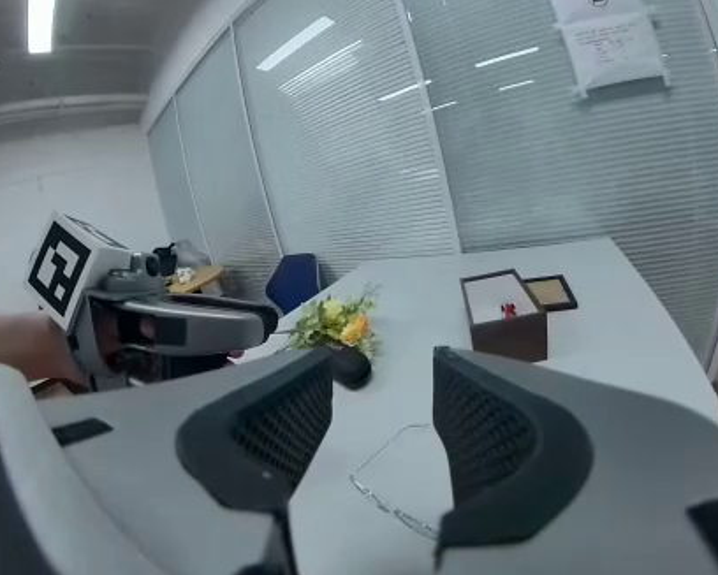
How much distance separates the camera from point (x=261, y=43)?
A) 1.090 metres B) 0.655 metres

A

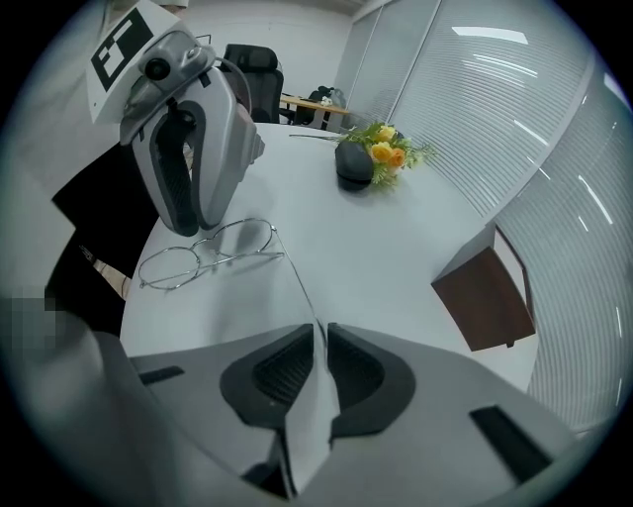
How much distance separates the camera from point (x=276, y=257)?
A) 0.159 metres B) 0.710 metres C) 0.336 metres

A

